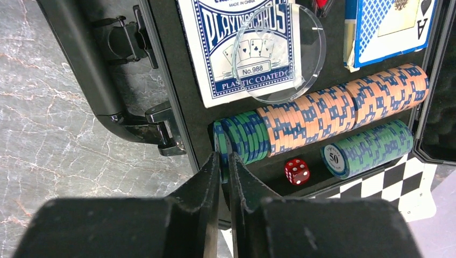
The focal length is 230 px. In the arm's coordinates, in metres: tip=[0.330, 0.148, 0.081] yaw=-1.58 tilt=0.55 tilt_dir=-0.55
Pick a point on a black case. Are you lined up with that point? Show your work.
Black case: pixel (429, 118)
Going straight down, the gripper lands at: (217, 143)
Gap right in the image ≈ 0.215 m
Gap up in the image ≈ -0.007 m (as if seen from straight overhead; perspective puts the point's pixel above the landing spot)
Image right, in the arm's axes = (cos(yaw), sin(yaw)) = (cos(-1.58), sin(-1.58)) = (-0.009, -1.000)
Image up, in the arm's axes = (-sin(yaw), cos(yaw)) = (1.000, -0.009)
Move = gap right · image right + gap up · image up = 0.215 · (-0.009, -1.000) + (-0.007) · (1.000, -0.009) = (-0.009, -0.215) m
Goal = tip + move = (0.330, 0.148) + (-0.009, -0.215) = (0.321, -0.067) m
Distance to move = √((-0.009)² + (-0.215)²) = 0.215 m
Lined up (within 0.02 m)? 0.215 ≥ 0.02, so no
